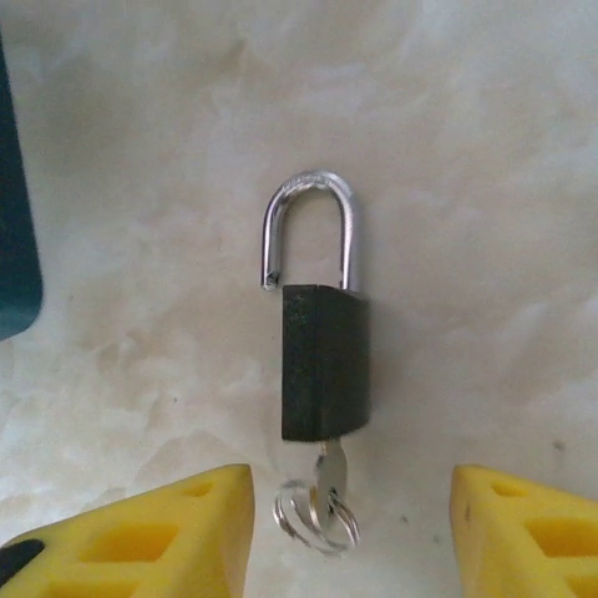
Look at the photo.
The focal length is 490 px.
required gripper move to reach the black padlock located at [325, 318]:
Left 0.005 m / up 0.031 m / forward 0.012 m.
